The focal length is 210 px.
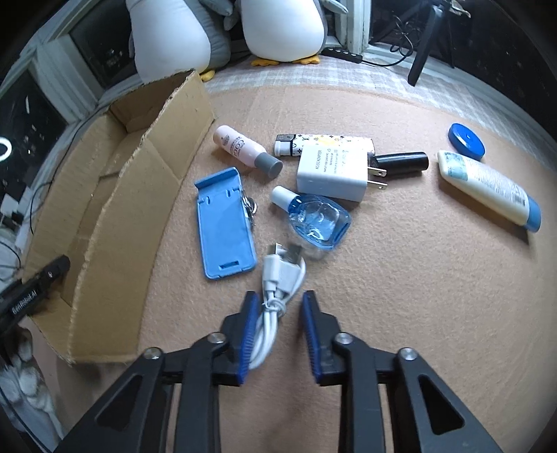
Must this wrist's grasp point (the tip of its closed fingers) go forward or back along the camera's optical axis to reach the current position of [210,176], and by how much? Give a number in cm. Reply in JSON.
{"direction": "forward", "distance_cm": 2.4}

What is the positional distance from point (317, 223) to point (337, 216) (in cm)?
1.3

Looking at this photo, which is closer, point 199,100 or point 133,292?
point 133,292

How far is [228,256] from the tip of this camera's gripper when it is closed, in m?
0.044

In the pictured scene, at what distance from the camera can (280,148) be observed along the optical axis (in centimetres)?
16.1

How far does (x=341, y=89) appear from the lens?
201 mm

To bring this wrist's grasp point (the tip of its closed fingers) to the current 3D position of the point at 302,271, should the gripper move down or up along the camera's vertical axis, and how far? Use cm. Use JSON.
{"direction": "up", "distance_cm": 1.9}

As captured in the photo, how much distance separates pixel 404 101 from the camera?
0.617ft

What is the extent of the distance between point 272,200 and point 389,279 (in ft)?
0.313

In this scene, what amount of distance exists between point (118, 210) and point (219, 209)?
0.072m

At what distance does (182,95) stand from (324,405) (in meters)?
0.245

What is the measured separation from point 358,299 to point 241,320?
0.237 feet

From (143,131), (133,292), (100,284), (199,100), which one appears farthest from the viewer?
(143,131)

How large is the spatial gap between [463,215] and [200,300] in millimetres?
215

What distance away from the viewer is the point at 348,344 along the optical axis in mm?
74

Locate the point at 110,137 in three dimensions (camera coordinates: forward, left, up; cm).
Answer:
(20.0, 23.2, 14.3)

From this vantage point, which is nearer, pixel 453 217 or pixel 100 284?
pixel 100 284

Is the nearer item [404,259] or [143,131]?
[404,259]

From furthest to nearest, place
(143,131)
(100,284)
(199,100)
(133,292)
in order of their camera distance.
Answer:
(143,131)
(199,100)
(133,292)
(100,284)

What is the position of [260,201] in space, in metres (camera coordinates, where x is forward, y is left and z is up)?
(0.155, 0.014, 0.030)

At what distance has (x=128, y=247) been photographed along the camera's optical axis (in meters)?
0.114

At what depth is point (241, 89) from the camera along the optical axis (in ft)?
0.727

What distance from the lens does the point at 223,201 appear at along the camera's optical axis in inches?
5.91

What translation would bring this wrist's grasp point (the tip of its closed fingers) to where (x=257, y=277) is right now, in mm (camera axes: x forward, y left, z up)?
(6, 15, 14)

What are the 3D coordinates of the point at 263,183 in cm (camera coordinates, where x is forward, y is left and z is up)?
(16.1, 1.2, 4.5)

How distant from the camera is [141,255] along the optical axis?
0.416 ft

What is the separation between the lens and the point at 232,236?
0.465 feet
